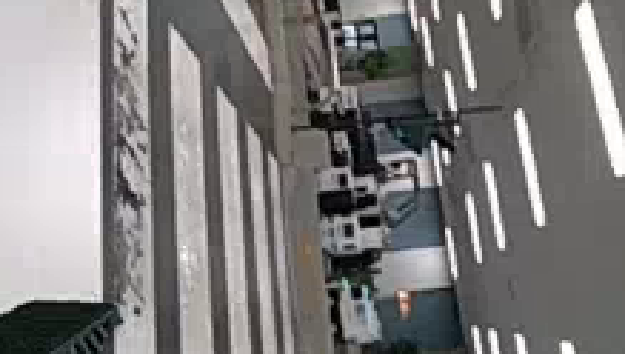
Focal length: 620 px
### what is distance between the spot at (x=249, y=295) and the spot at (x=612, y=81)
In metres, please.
Estimated: 2.98 metres.

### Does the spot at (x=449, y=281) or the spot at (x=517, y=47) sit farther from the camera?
It would be the spot at (x=449, y=281).

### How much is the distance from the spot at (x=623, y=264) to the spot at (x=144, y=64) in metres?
3.50 metres

